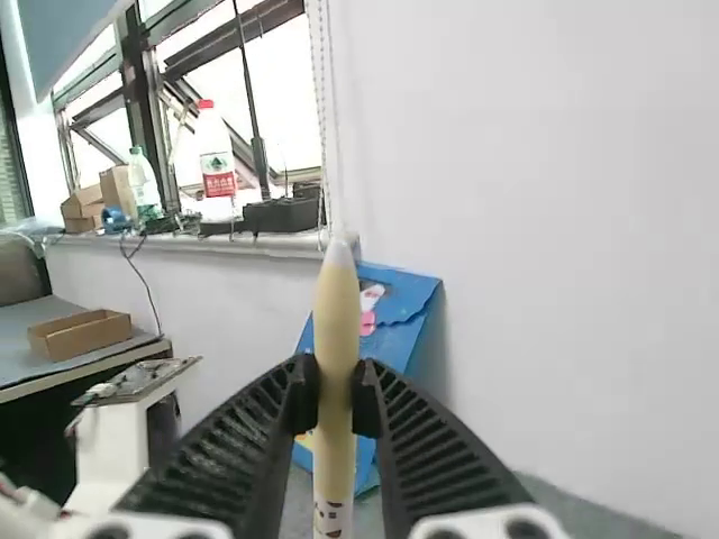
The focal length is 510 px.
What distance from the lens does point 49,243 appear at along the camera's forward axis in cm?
194.2

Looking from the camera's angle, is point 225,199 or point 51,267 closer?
point 225,199

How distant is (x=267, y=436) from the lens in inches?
3.76

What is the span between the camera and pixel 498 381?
576mm

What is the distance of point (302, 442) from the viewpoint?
625 millimetres

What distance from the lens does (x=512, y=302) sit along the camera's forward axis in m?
0.546

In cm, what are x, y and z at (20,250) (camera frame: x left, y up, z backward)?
(147.1, 8.1, -213.3)

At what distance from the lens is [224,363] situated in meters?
1.051

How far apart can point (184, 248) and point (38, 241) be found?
1.464m

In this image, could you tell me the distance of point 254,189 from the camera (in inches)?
42.40

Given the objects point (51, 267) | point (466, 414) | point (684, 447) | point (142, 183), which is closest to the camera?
point (684, 447)

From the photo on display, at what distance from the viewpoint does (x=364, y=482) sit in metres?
0.559

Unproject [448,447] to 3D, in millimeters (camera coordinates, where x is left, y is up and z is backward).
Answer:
(-14, -32, -92)

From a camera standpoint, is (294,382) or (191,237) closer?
(294,382)

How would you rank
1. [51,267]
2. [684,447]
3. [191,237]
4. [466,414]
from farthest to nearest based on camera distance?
1. [51,267]
2. [191,237]
3. [466,414]
4. [684,447]

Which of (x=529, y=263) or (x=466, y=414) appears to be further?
(x=466, y=414)

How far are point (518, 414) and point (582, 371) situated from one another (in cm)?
9.8

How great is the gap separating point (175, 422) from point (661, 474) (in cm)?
109.1

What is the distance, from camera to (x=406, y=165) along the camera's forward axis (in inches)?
24.52

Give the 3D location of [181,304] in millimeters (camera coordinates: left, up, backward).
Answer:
(434, -79, -1162)

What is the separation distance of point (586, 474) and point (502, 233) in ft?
0.858

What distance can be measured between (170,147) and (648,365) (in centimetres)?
144.4

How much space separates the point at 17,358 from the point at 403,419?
5.037 feet
